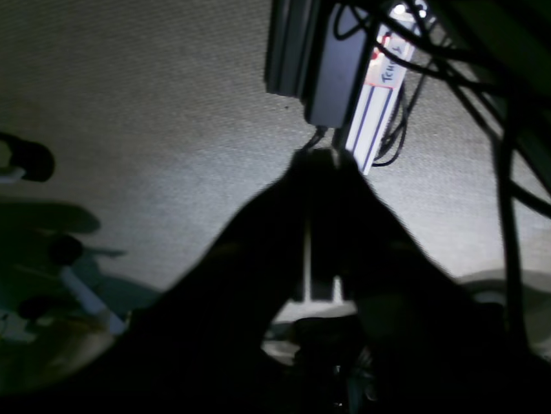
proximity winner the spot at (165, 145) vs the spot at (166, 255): The spot at (165, 145)
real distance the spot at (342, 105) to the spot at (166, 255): 670 millimeters
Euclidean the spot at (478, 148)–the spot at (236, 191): 522 millimeters
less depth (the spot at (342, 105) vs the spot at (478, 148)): The spot at (342, 105)
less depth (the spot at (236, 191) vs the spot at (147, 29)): The spot at (147, 29)
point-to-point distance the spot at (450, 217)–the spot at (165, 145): 666 millimeters
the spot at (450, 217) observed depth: 811 millimeters
